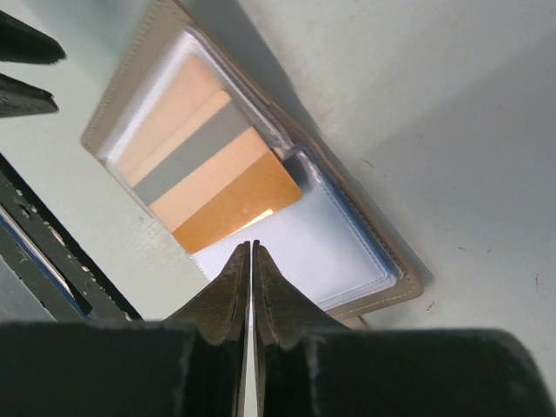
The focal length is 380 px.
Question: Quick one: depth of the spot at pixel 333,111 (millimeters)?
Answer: 145 mm

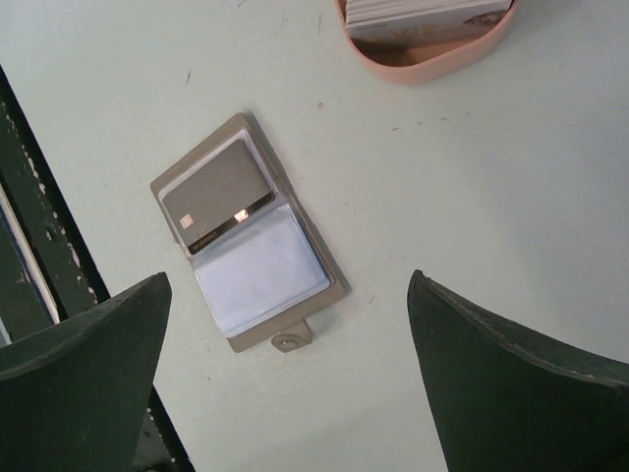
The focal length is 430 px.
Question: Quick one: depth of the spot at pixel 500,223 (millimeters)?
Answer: 279 mm

